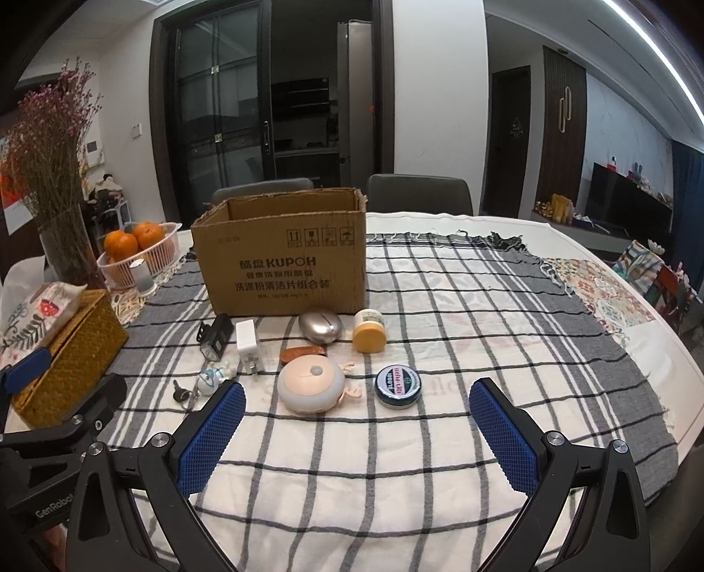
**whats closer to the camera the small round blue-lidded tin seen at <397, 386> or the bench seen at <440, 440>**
the bench

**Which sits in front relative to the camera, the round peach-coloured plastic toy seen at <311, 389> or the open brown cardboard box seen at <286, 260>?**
the round peach-coloured plastic toy

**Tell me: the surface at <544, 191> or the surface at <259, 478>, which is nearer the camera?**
the surface at <259, 478>

